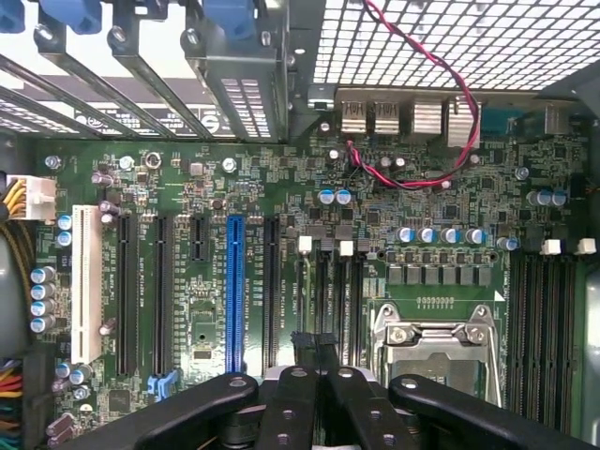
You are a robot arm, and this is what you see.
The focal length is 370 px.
**How far does the camera sit from pixel (205, 119) in cm? Answer in JSON.**
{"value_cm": 17.1}

**is pixel (451, 322) closer than 14 cm to the camera
Answer in JSON.**
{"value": false}

**What's the depth to the silver processor socket at (437, 341) in cm? Answer in JSON.**
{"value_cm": 20.9}

**what's the real distance the silver processor socket at (437, 341) to pixel (451, 322)
(in cm) Answer in JSON.**
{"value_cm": 1.5}

**Which is at less depth: pixel (532, 415) or pixel (267, 50)? Answer in JSON.**
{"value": "pixel (267, 50)"}

**the depth at pixel (345, 173) in cm? Answer in JSON.**
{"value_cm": 21.3}

**Quick check: how far is pixel (345, 173) from pixel (205, 119) in cm? Answer in JSON.**
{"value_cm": 8.4}

